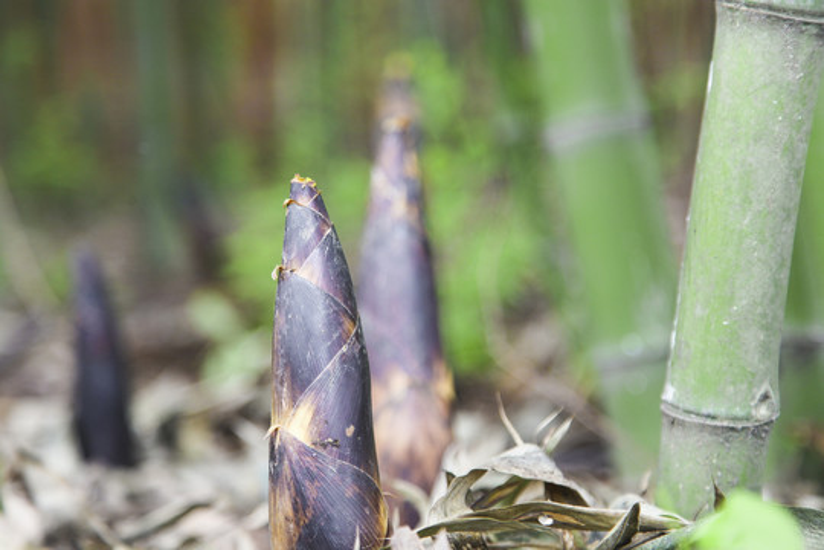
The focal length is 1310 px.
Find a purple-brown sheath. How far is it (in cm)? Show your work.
Position in the image: (402, 321)
Edges: (389, 119), (414, 523)
Size in pixels = √((414 - 389)² + (523 - 119)²) = 405 px
Physical size ≈ 30.0 cm
Distance = focal length × physical size / size in pixels = 1310 × 30.0 / 405 = 97.0 cm
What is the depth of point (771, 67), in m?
0.814
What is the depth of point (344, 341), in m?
0.832
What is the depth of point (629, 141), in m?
1.097
